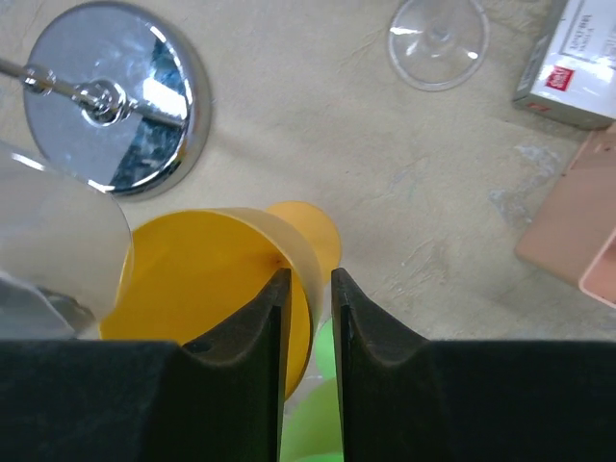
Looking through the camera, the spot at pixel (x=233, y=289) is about 19.3 cm away.
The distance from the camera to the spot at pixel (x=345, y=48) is 27.0 cm.
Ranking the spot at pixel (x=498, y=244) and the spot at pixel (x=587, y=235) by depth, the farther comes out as the spot at pixel (x=498, y=244).
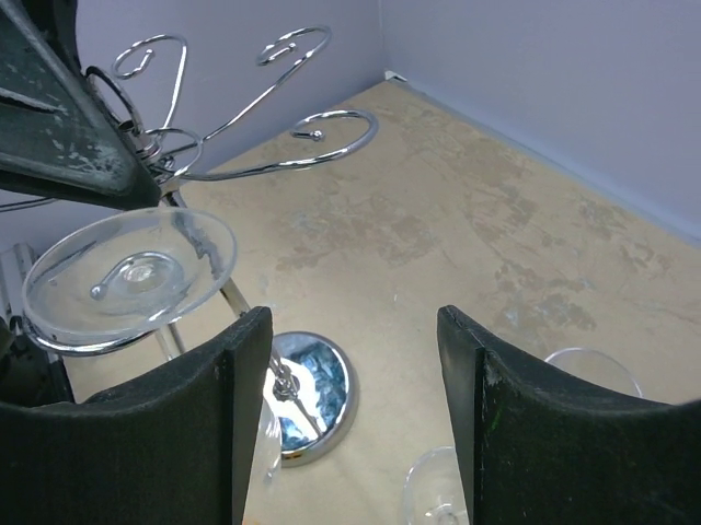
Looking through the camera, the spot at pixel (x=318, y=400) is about 44.4 cm away.
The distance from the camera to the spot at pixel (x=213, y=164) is 78.2 cm.
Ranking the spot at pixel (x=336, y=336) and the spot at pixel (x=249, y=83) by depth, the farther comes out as the spot at pixel (x=249, y=83).
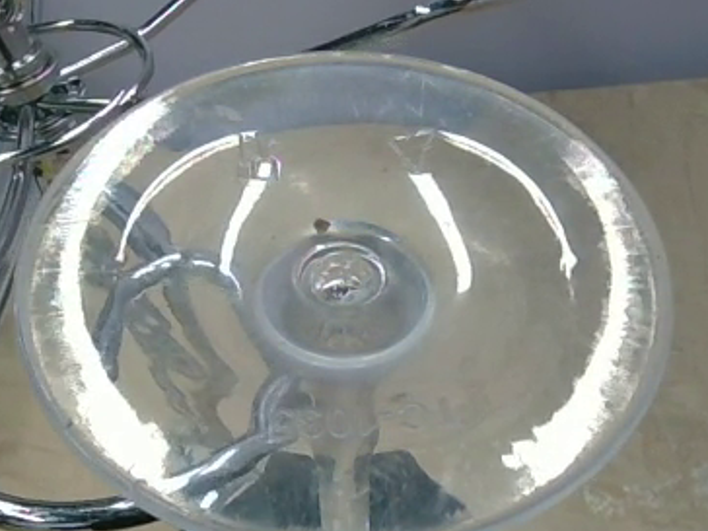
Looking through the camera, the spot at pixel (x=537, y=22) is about 66.4 cm away.
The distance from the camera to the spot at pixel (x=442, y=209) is 8.9 cm.
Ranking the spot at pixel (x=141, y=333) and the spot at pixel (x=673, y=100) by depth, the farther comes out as the spot at pixel (x=673, y=100).
